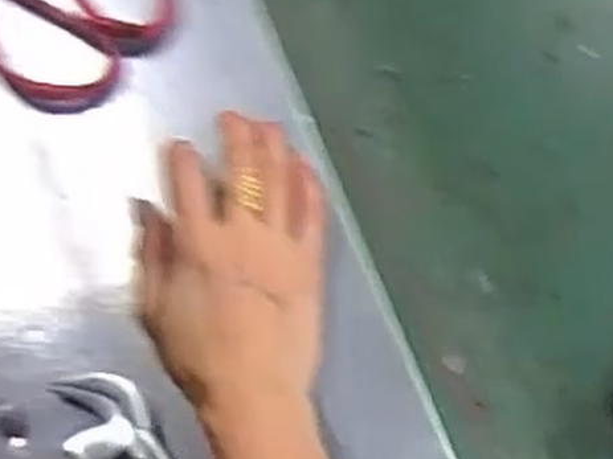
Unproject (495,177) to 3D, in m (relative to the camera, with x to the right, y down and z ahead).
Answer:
(0.106, -0.029, 0.591)

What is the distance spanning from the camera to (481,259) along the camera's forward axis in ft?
1.862

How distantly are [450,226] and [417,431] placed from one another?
0.402 feet

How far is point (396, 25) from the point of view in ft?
2.024

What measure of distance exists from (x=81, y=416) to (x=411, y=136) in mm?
234

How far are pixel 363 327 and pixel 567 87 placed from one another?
202mm

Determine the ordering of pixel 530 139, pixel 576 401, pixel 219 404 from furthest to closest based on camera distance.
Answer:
1. pixel 530 139
2. pixel 576 401
3. pixel 219 404

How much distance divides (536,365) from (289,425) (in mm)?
151

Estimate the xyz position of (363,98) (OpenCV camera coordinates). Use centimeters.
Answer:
(3.2, -7.3, 59.8)

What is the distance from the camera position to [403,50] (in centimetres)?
61.3

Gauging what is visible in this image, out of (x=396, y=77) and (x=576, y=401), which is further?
(x=396, y=77)

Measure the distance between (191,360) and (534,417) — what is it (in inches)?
7.05

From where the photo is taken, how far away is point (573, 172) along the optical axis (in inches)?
23.24

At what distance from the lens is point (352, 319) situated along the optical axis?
1.689 ft

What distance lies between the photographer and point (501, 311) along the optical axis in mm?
556

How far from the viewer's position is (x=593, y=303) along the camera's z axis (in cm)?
55.9

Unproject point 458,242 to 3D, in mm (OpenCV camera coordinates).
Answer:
(83, 7, 573)

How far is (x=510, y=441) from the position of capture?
0.533 metres

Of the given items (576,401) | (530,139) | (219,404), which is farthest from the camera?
(530,139)

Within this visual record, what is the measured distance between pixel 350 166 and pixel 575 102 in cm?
13.7

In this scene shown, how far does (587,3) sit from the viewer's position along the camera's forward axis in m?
0.617

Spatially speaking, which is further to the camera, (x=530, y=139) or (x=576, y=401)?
(x=530, y=139)

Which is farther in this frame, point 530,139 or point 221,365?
point 530,139
